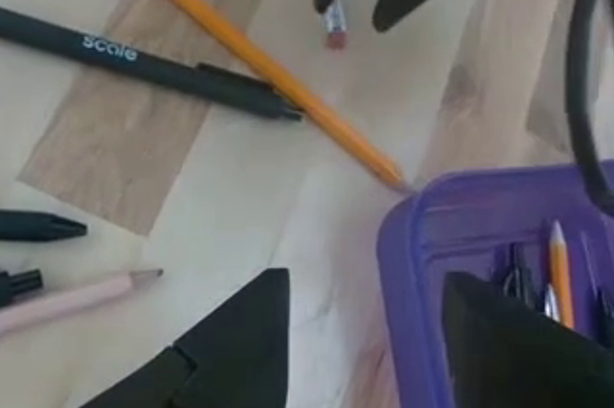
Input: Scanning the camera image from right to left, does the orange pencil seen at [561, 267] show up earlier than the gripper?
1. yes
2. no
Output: 1
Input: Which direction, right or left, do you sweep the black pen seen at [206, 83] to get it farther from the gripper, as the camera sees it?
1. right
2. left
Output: 2
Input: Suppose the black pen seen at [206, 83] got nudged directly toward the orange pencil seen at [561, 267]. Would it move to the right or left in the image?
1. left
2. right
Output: 2
